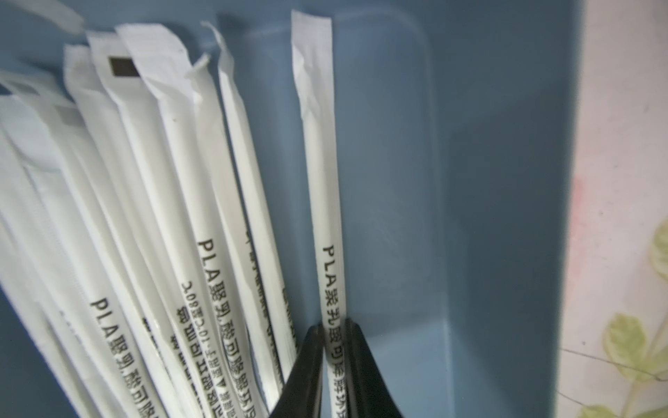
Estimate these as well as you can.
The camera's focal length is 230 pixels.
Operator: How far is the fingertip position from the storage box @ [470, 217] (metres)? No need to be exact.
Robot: Estimated at 0.07 metres.
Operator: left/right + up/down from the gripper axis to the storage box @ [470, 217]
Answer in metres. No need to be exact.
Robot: Shift 0.05 metres right and 0.05 metres up.
